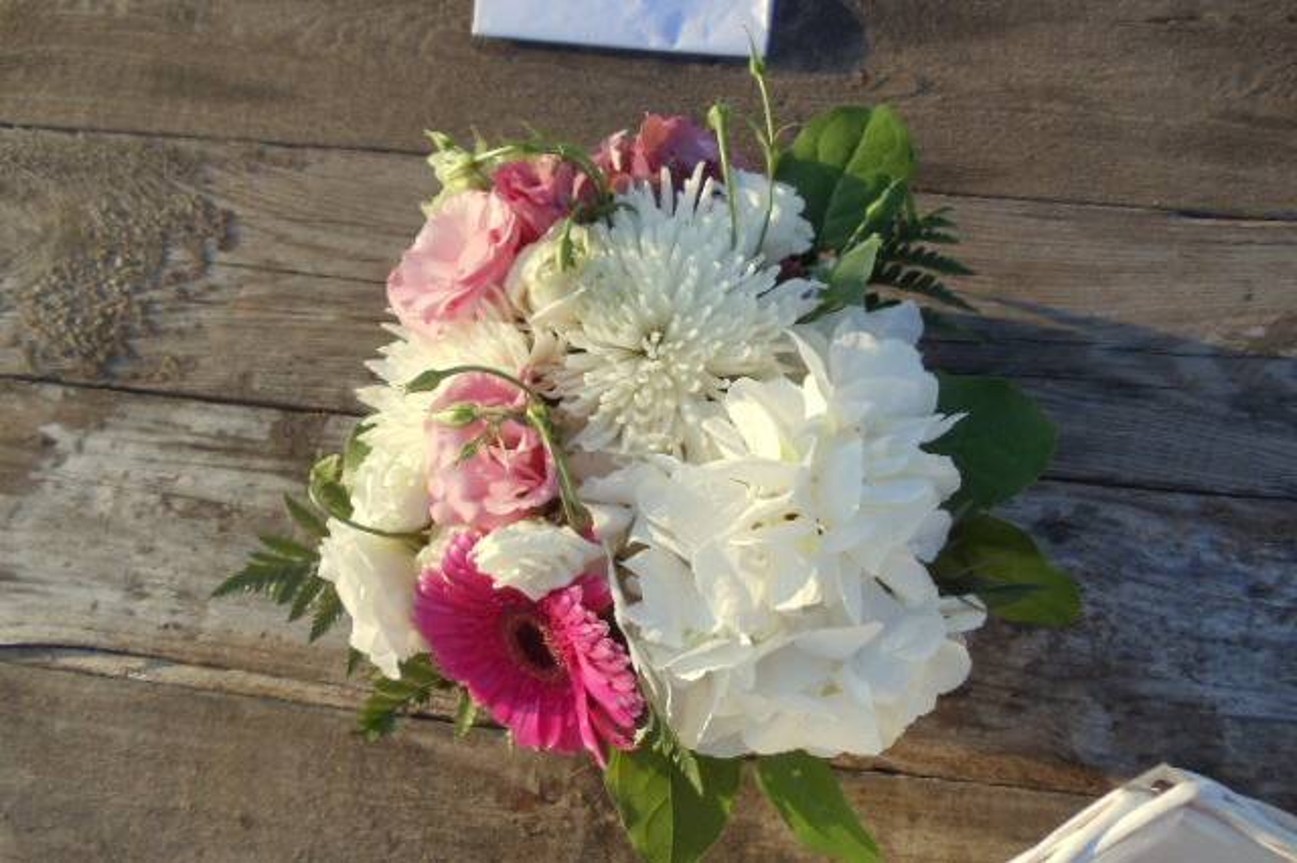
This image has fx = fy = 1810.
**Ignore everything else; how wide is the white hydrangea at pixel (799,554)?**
Around 14.4 cm

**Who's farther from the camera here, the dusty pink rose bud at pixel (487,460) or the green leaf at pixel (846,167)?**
The green leaf

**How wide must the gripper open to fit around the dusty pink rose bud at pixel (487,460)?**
Around 5.0 cm

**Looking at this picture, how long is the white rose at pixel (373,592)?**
Around 5.7 cm

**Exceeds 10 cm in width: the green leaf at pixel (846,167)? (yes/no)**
No

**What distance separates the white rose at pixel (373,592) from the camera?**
Around 61.1 cm

